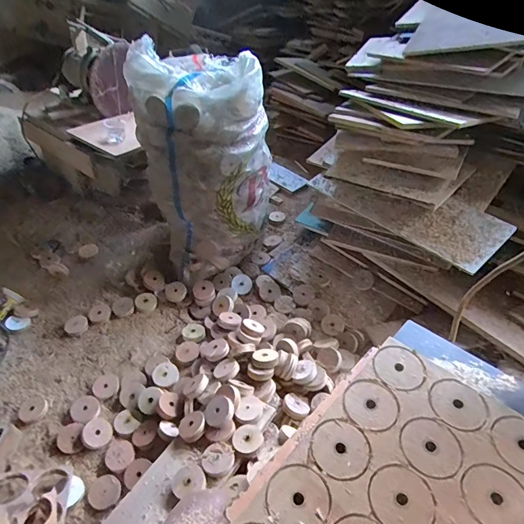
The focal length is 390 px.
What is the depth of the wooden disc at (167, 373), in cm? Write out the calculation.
Opposite edges: (151, 375), (179, 375)
True size ≈ 7.1 cm
Apparent size = 179 − 151 = 28 px
Depth = focal length × true size / apparent size = 390 × 7.1 / 28 = 98.9 cm
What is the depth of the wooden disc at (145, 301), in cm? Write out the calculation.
Opposite edges: (134, 303), (157, 303)
True size ≈ 6.9 cm
Apparent size = 157 − 134 = 23 px
Depth = focal length × true size / apparent size = 390 × 6.9 / 23 = 117.0 cm
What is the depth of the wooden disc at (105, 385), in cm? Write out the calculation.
Opposite edges: (91, 387), (119, 387)
True size ≈ 7.1 cm
Apparent size = 119 − 91 = 28 px
Depth = focal length × true size / apparent size = 390 × 7.1 / 28 = 98.9 cm
